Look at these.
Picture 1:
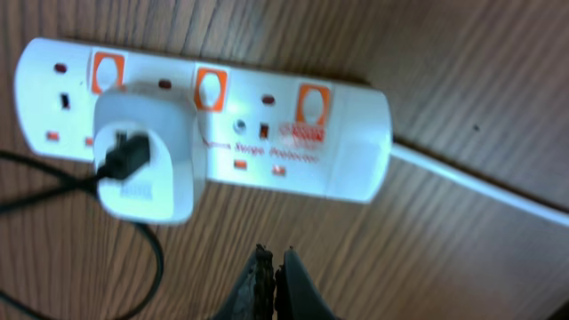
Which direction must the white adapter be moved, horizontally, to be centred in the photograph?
right

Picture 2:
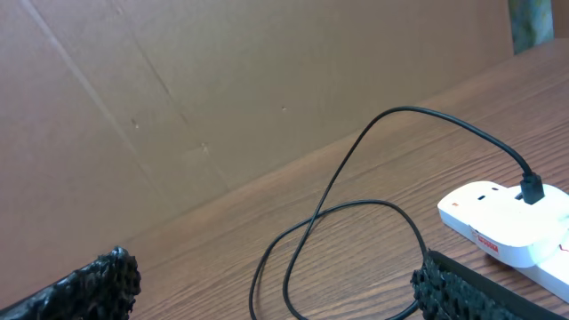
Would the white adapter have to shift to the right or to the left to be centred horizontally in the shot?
left

